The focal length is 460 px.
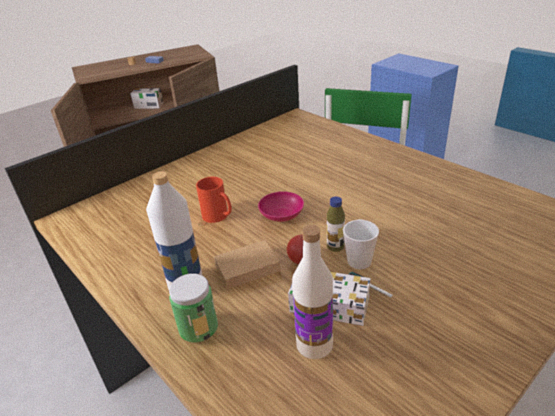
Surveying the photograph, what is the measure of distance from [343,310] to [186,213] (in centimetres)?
40.1

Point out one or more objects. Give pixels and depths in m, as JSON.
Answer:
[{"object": "bowl", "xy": [281, 206], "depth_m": 1.385}, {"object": "bottle", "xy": [313, 299], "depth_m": 0.836}, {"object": "box", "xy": [246, 264], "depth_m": 1.136}]

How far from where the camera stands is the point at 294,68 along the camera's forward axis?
1909 mm

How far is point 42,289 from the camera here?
97.13 inches

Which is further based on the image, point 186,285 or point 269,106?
point 269,106

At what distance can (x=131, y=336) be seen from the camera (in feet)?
3.323

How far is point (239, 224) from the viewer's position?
132.9 centimetres

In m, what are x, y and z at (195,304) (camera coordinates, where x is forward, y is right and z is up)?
(0.927, -0.164, -0.194)

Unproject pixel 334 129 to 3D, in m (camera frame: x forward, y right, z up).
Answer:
(1.812, 0.223, 0.311)

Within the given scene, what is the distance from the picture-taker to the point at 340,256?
1.186 meters

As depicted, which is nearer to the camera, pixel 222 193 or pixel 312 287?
pixel 312 287

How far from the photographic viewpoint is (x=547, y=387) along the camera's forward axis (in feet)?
5.937

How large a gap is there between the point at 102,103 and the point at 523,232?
1.948 meters

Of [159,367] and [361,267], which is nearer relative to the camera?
[159,367]

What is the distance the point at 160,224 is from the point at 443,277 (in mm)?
672

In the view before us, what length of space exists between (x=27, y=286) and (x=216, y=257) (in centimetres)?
182.2

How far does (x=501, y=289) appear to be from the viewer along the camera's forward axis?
105.6 cm

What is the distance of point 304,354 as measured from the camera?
36.91 inches
